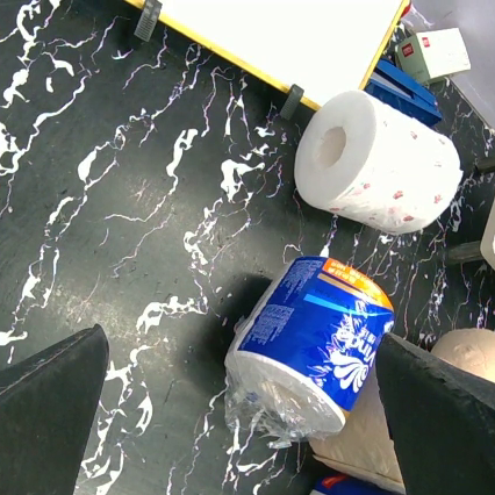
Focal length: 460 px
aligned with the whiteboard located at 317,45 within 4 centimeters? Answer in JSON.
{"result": false}

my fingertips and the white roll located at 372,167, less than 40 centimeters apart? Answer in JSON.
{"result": true}

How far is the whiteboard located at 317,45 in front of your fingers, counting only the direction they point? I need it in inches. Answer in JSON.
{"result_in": 13.9}

